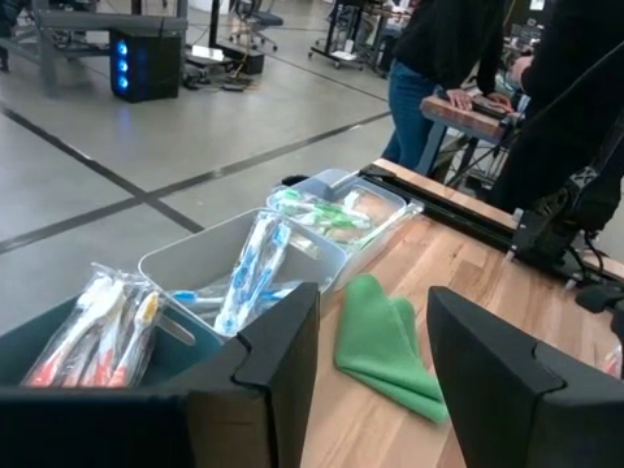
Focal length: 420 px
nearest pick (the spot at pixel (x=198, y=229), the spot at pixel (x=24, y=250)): the spot at pixel (x=24, y=250)
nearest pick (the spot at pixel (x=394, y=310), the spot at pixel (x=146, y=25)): the spot at pixel (x=394, y=310)
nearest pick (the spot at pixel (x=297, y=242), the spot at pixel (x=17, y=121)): the spot at pixel (x=297, y=242)
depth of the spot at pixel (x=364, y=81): 541 cm
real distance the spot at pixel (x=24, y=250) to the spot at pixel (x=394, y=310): 178 cm
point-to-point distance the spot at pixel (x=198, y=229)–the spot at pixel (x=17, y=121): 156 cm
